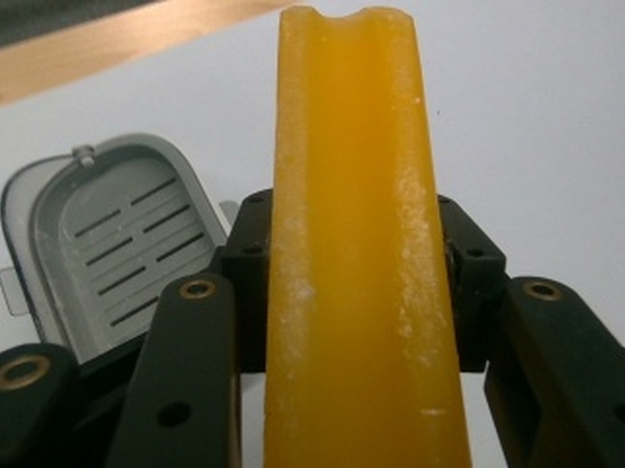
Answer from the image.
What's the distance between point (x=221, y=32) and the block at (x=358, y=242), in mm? 275 mm
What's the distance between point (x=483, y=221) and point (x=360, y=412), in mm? 231 mm
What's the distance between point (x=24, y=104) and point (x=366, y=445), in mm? 286 mm
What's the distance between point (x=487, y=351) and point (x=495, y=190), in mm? 220 mm
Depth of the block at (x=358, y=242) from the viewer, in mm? 77 mm
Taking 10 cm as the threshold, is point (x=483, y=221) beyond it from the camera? yes
